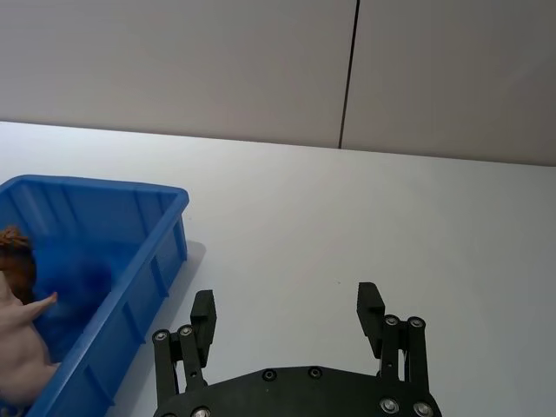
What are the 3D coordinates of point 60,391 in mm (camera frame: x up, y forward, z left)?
(-90, 167, 107)

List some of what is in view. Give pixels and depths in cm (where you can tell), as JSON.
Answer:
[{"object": "box", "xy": [165, 252]}, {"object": "pig", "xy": [20, 347], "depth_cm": 21.3}]

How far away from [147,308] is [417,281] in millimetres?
243

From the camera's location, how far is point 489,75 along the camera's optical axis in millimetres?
454

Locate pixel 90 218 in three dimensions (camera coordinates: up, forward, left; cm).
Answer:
(-1.0, 34.2, 18.7)

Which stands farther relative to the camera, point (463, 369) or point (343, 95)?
point (343, 95)

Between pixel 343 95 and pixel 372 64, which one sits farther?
pixel 343 95

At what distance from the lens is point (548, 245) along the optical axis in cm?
36.5

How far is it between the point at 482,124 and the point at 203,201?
16.20 inches

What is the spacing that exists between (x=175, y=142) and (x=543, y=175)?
1.803ft

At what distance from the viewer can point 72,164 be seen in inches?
19.16

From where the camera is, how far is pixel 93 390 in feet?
0.67

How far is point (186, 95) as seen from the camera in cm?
54.0

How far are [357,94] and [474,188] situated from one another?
0.21 meters

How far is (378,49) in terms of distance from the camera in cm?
46.0

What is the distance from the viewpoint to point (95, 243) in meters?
0.35

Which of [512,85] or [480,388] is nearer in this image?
[480,388]

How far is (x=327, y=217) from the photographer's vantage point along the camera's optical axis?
40.1cm
